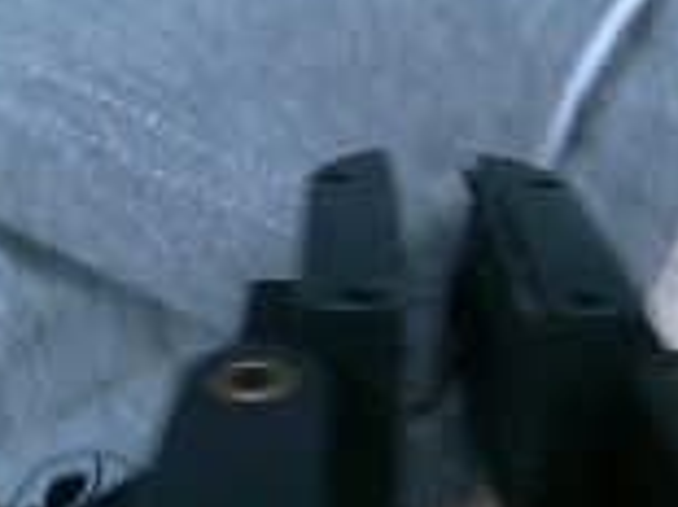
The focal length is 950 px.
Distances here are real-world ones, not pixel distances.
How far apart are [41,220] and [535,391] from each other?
5.6 cm

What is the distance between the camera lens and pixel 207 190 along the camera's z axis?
0.103 m

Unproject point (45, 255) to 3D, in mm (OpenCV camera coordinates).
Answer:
(-31, 0, 101)

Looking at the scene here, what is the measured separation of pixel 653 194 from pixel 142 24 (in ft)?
0.212

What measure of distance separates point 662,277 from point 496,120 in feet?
0.088

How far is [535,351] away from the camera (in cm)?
7.4

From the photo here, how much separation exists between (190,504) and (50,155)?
57 millimetres

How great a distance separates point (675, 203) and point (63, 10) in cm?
7.8

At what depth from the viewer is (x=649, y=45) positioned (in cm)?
11.5

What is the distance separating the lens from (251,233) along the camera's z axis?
10.1 centimetres

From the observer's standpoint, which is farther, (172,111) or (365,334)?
(172,111)

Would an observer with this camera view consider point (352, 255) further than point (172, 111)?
No

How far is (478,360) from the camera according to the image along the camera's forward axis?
0.298ft

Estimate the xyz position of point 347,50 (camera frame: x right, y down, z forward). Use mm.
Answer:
(1, -25, 115)

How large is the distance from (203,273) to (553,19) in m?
0.054

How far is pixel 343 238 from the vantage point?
83 mm

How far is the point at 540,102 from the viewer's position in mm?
110

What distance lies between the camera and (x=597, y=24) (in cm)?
11.6

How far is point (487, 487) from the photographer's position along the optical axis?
0.096 metres

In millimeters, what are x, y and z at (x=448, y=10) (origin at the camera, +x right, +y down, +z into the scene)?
(14, -30, 117)
